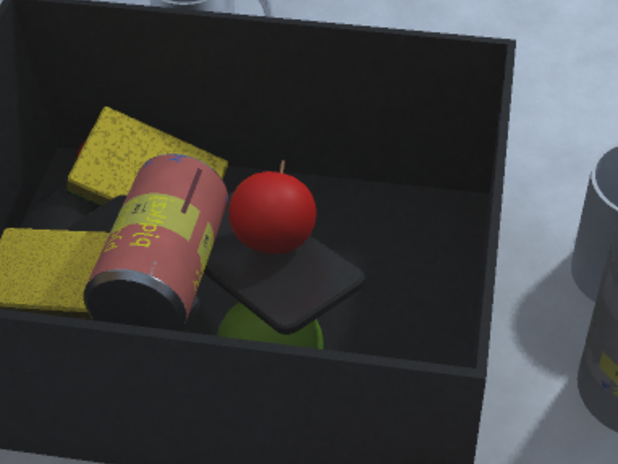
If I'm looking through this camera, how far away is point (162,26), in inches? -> approx. 33.5 in
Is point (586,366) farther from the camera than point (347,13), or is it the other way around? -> point (347,13)
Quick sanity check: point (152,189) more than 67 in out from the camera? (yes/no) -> no
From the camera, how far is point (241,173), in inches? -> approx. 37.6 in
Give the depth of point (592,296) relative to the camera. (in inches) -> approx. 33.5 in
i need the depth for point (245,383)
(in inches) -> approx. 26.2 in
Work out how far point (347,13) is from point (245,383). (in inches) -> approx. 21.2 in
